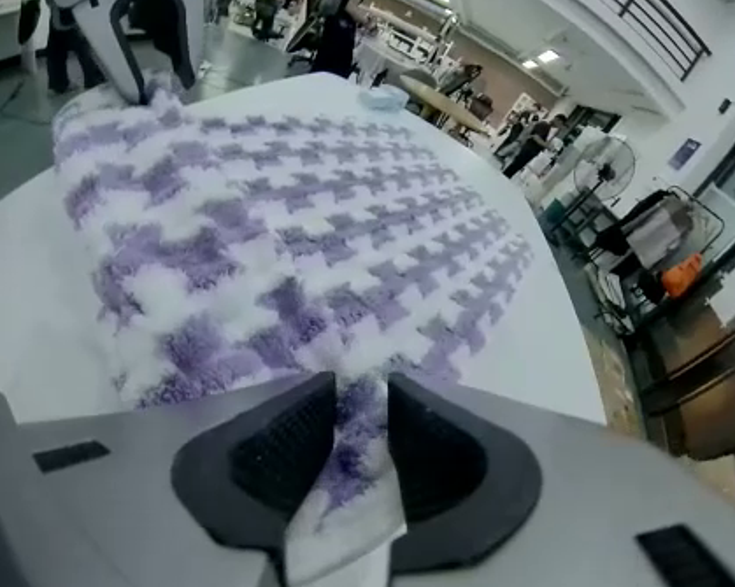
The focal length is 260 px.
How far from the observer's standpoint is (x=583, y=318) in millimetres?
2137

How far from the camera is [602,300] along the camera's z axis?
2432 millimetres

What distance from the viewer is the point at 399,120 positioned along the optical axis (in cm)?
46.2

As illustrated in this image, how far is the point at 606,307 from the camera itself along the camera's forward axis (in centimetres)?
233.5

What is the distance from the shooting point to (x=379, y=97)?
439 mm

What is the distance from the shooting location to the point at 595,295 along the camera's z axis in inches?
103.84

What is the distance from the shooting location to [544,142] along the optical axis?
3325 millimetres

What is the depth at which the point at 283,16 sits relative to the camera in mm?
3013

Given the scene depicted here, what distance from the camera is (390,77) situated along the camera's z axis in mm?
1837
